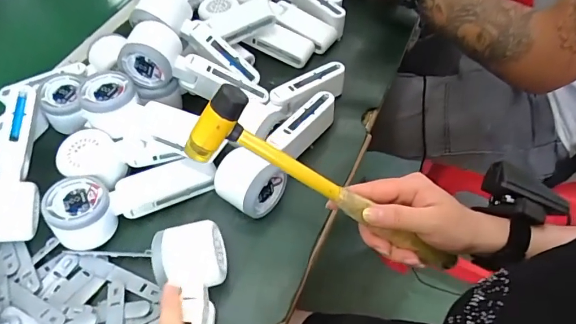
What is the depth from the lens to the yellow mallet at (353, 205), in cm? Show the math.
Edges: (189, 135), (456, 257)
Actual size parallel to the image plane ≈ 24.2 cm
Size in the image = √((456 − 189)² + (257 − 135)²) = 294 px
Focal length ≈ 420 px
Distance from the camera = focal length × actual size / size in the image = 420 × 24.2 / 294 = 34.6 cm
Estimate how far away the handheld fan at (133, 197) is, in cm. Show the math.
Edges: (42, 216), (213, 188)
Actual size parallel to the image plane ≈ 17.5 cm
Size in the image = √((213 − 42)² + (216 − 188)²) = 173 px
Distance from the camera = focal length × actual size / size in the image = 420 × 17.5 / 173 = 42.5 cm
